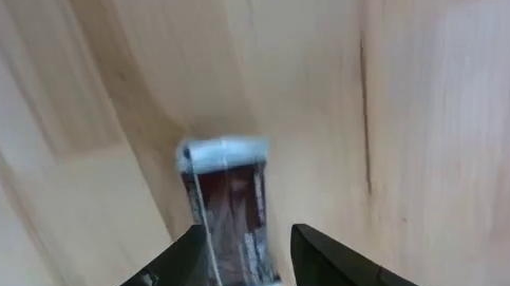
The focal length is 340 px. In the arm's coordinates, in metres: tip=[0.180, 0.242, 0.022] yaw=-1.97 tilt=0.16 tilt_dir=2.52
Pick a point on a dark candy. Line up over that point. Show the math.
Dark candy: at (241, 273)
Going straight down, the gripper lands at: (258, 212)
Offset right in the image ≈ -0.005 m
Offset up in the image ≈ -0.028 m
Image right, in the arm's axes = (cos(yaw), sin(yaw)) = (cos(-1.97), sin(-1.97)) = (-0.389, -0.921)
Image up, in the arm's axes = (-sin(yaw), cos(yaw)) = (0.921, -0.389)
Move = offset right × image right + offset up × image up = -0.005 × (-0.389, -0.921) + (-0.028) × (0.921, -0.389) = (-0.024, 0.015) m
New position = tip + move = (0.180, 0.242) + (-0.024, 0.015) = (0.156, 0.257) m
Distance to move = √((-0.024)² + 0.015²) = 0.028 m
Lined up to begin with (within 0.02 m)? 0.028 ≥ 0.02, so no
